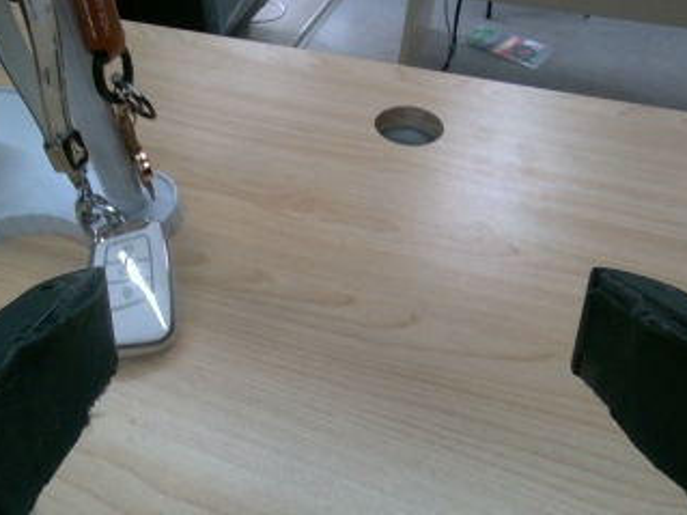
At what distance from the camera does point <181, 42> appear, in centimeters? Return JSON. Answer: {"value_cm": 41.5}
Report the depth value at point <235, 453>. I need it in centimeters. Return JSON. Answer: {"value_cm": 18.9}
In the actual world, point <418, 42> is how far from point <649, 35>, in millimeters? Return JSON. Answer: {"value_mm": 1000}
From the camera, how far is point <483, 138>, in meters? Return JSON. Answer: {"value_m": 0.337}
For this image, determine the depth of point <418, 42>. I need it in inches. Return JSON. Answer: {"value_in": 59.9}
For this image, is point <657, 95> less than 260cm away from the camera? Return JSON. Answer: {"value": true}
